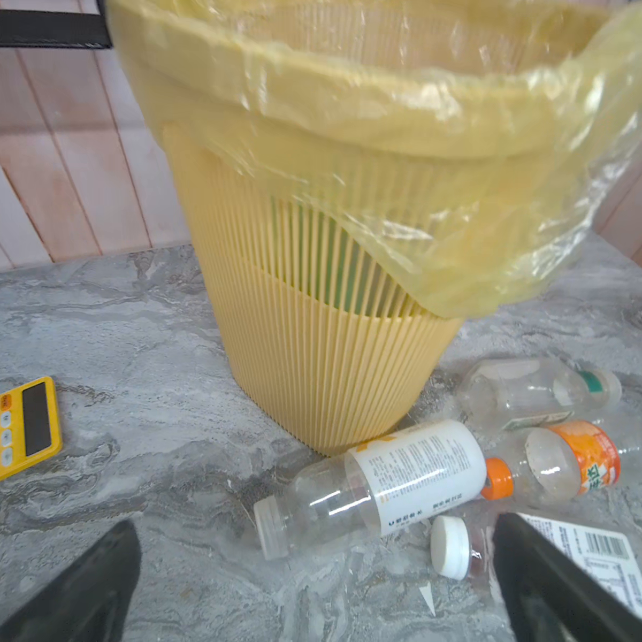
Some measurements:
Quick check: if the gripper pushes 20 inches straight ahead, do the fingertips go beyond the bottle @ x=514, y=393? Answer yes or no.
Yes
Determine whether the bottle @ x=514, y=393 must move left or right to become horizontally centred in the image.
Left
